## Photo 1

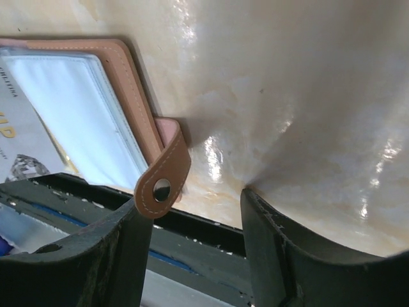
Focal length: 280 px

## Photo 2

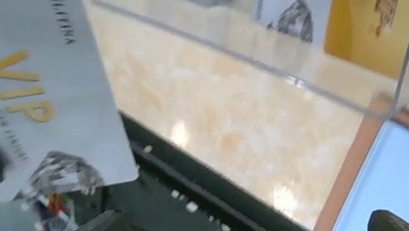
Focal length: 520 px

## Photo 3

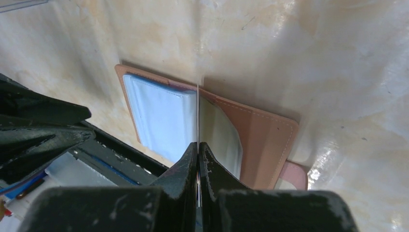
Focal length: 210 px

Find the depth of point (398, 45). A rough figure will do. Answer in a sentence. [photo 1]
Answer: I'd estimate 3 inches.
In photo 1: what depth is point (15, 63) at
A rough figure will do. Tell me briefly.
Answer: 5 inches, roughly.
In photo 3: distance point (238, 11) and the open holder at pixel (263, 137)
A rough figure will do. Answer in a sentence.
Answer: I'd say 3 inches.
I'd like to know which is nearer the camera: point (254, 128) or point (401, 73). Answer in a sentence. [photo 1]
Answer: Point (401, 73) is in front.
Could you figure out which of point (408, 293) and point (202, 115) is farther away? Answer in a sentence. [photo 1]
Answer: Point (202, 115) is the farther one.
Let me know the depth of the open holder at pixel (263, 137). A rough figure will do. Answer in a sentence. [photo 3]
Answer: It's 6 inches away.
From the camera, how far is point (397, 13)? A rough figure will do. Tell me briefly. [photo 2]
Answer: Somewhere near 9 inches.
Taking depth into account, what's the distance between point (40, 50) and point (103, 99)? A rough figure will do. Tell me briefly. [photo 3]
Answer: Around 4 inches, point to point.
